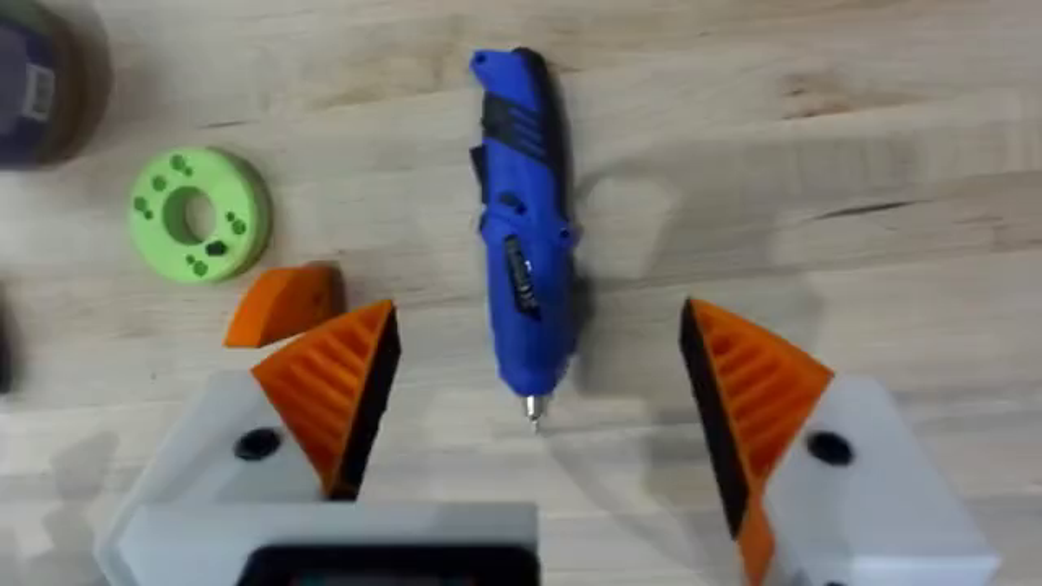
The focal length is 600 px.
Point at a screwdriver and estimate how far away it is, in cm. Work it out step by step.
Location: (525, 230)
Edges: (480, 237), (576, 227)
Span in the image = sqrt((576 - 480)**2 + (237 - 227)**2) = 97 px
Real span ~ 5.5 cm
Depth = focal length * real span / span in the image = 600 * 5.5 / 97 = 34.0 cm
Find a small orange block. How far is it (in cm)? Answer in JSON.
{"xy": [285, 305], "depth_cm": 33.5}
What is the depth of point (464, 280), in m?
0.383
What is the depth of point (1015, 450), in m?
0.350
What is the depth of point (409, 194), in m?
0.383
